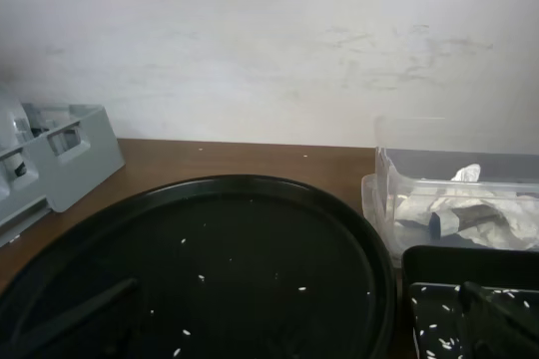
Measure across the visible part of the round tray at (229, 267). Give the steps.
Physical size ≈ 36.2 cm
Edges: (26, 266), (390, 266)
Apparent size = 390 - 26 = 364 px
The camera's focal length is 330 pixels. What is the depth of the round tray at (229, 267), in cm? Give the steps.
Depth = focal length * physical size / apparent size = 330 * 36.2 / 364 = 32.8 cm
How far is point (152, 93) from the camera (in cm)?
61.6
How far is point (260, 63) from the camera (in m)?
0.565
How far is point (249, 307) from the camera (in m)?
0.294
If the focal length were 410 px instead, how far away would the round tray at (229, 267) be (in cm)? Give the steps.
Depth = focal length * physical size / apparent size = 410 * 36.2 / 364 = 40.8 cm
